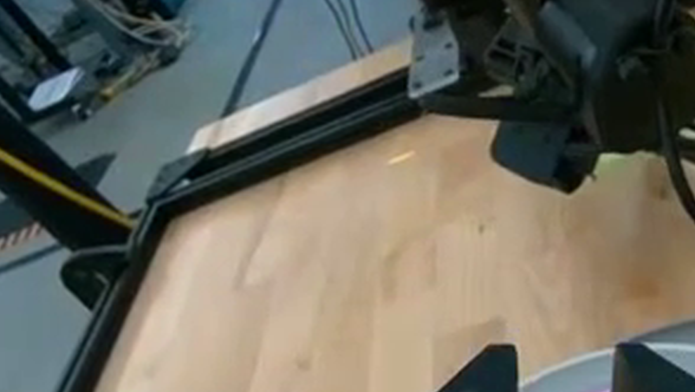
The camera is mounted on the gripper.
What depth does the camera see the spot at pixel (126, 140) at? Reply in plain English. -> From where the picture was taken, the spot at pixel (126, 140) is about 3.97 m away.
How far off is the spot at pixel (265, 12) from whoever took this picture? Reply in plain English. -> In this image, the depth of the spot at pixel (265, 12) is roughly 4.46 m.
So how far is the spot at pixel (126, 140) from the spot at pixel (3, 50)? Reply in plain English. -> The real-world distance between the spot at pixel (126, 140) and the spot at pixel (3, 50) is approximately 1.41 m.
Camera distance of the spot at pixel (29, 60)? Reply in plain English. -> Along the camera's viewing axis, the spot at pixel (29, 60) is 4.98 m out.
